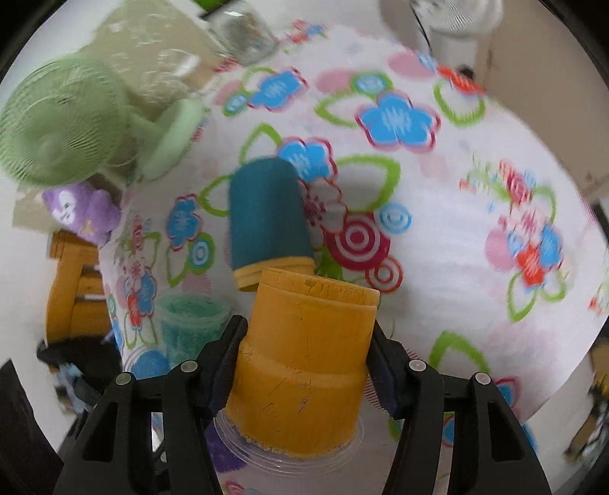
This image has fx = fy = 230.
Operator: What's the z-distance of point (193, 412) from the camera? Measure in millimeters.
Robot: Maybe 54 mm.
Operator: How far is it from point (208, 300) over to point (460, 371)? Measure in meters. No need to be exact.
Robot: approx 0.26 m
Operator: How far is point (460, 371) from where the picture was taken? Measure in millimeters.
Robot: 145 mm, roughly.
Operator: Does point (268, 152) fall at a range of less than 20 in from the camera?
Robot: yes
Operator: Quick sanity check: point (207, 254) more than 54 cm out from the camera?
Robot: no
